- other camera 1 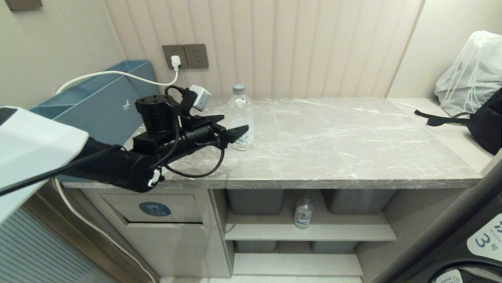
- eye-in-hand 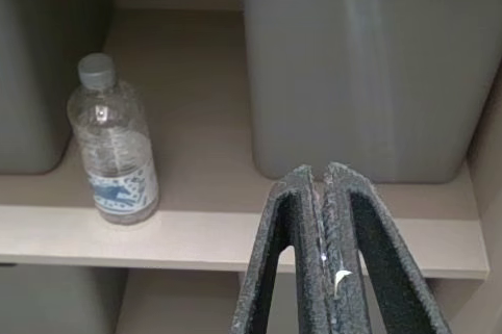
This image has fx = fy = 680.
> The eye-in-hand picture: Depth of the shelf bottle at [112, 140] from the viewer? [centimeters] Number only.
65
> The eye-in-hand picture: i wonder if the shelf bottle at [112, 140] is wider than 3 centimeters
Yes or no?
yes
